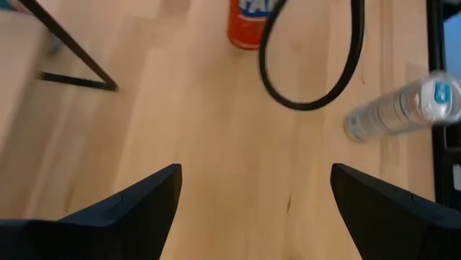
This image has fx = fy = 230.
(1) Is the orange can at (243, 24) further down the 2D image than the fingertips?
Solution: no
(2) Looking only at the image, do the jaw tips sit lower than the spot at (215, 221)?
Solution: no
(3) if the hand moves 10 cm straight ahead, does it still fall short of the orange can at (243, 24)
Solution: yes
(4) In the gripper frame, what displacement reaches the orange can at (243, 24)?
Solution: right: 0.3 cm, then up: 8.3 cm, then forward: 23.2 cm
